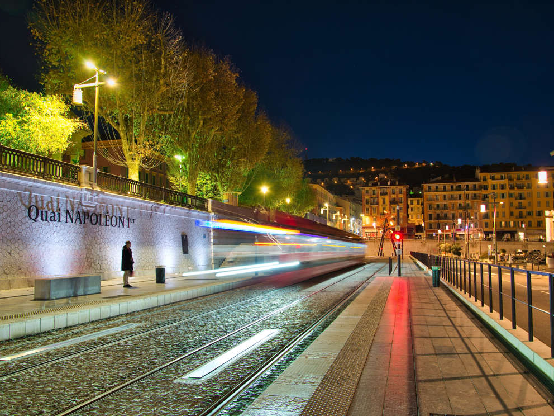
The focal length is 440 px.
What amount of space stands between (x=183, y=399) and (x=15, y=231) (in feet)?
46.3

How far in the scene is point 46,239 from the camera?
58.1 feet

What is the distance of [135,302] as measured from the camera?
43.3 ft

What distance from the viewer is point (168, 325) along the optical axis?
10.3 meters

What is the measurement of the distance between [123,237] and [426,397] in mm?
20656

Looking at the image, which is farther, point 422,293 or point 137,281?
point 137,281

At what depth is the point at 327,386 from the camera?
18.2 ft

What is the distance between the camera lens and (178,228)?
29855 millimetres

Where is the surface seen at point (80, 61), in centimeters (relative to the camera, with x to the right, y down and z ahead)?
(-1093, -816, 2443)

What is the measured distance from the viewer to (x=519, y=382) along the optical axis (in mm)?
5705

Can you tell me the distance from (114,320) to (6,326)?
278 centimetres

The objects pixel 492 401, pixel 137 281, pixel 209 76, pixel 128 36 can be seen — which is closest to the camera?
pixel 492 401

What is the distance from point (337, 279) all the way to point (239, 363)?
19.6m

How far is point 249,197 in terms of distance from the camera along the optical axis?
54.9 metres

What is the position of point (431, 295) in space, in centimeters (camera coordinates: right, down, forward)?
(588, 332, 1690)

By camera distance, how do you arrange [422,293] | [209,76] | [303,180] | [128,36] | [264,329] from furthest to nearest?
[303,180]
[209,76]
[128,36]
[422,293]
[264,329]

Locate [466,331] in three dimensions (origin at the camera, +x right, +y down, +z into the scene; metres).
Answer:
(3.98, 2.60, 9.36)

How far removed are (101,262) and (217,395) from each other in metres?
17.7

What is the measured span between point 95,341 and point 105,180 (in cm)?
1538

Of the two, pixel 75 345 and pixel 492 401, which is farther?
pixel 75 345

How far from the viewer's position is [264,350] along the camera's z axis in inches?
300

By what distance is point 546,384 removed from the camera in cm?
562

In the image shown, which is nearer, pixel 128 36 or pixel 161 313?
pixel 161 313
